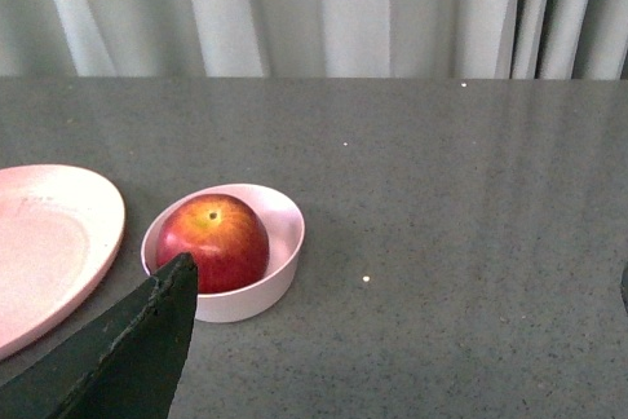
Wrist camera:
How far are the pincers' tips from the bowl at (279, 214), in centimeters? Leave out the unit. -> 33.0
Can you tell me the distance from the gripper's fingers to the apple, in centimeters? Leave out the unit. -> 28.1
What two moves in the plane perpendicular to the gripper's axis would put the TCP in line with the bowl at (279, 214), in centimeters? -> 8.0 left; 18.4 down
